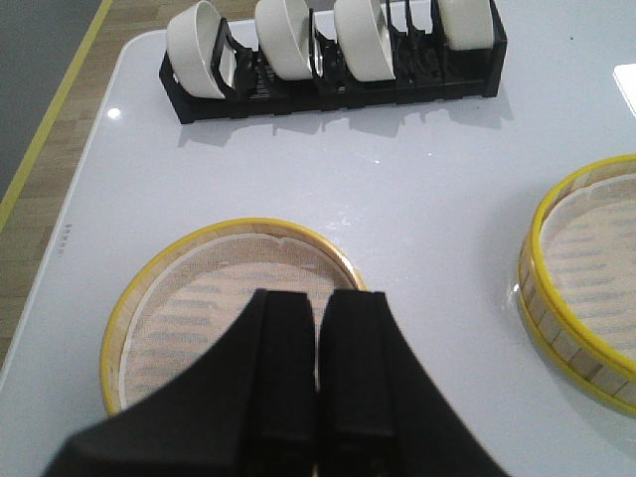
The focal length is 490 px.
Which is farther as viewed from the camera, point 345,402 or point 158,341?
point 158,341

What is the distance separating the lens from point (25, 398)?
0.442 m

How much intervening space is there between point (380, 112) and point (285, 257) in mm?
245

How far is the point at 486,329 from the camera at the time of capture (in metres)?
0.427

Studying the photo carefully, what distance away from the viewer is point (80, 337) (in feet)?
1.547

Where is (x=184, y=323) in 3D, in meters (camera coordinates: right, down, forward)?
(-0.121, 0.096, 0.438)

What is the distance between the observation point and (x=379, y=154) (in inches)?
22.18

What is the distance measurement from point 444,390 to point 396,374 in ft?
1.144

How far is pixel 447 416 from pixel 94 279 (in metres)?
0.502

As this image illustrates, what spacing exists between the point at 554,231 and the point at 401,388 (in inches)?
15.87

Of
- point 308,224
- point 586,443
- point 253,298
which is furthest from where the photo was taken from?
point 308,224

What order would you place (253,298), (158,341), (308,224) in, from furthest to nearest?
(308,224) > (158,341) > (253,298)

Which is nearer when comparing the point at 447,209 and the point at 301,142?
the point at 447,209

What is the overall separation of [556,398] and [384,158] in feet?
0.966

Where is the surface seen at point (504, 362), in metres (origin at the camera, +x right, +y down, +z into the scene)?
(0.154, 0.121, 0.408)

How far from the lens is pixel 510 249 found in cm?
47.0

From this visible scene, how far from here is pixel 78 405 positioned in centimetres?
43.2

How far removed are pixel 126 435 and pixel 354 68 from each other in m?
0.550

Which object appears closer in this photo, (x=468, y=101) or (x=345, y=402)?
(x=345, y=402)

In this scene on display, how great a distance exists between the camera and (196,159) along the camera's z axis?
59.5cm

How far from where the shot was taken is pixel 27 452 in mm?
413

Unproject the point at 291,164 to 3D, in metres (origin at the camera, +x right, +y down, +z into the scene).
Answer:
(-0.032, -0.061, 0.572)

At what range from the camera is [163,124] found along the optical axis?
637 mm
